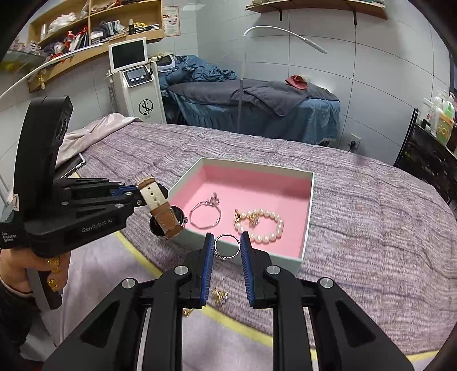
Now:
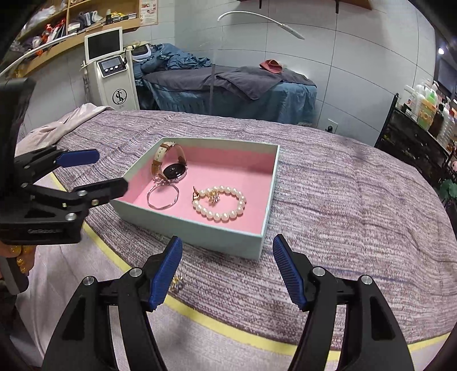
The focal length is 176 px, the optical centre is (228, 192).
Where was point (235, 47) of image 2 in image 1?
[258, 60]
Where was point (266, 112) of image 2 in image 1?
[293, 129]
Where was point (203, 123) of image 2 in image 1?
[236, 143]
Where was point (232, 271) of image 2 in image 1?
hidden
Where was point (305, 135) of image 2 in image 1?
[334, 157]
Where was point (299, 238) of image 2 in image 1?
[329, 259]
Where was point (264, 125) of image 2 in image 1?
[295, 147]
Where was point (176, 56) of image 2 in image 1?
[200, 68]
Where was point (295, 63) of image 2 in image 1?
[318, 77]
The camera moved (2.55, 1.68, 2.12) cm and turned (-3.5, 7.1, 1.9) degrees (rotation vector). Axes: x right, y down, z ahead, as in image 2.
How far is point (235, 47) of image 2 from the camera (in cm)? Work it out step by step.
In image 1: (258, 60)
Lens distortion: too large to triangulate
Depth by eye ≈ 130.7 cm
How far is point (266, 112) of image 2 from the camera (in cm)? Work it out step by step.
In image 1: (293, 129)
Lens distortion: too large to triangulate
Depth by eye ≈ 78.8 cm
